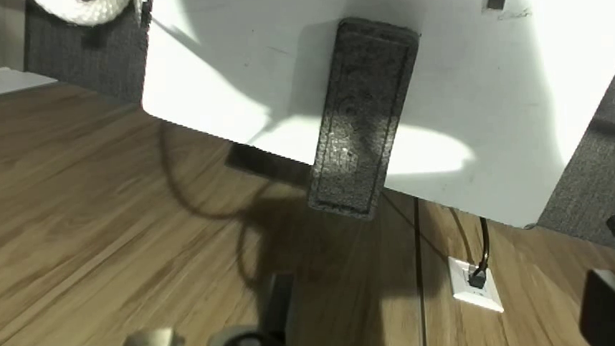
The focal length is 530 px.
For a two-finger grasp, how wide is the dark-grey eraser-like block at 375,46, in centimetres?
4.8
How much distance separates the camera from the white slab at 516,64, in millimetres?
337
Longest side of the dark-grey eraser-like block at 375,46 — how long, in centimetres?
12.6
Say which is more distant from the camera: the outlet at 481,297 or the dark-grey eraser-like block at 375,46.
outlet
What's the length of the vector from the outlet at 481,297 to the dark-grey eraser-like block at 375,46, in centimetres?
61.6
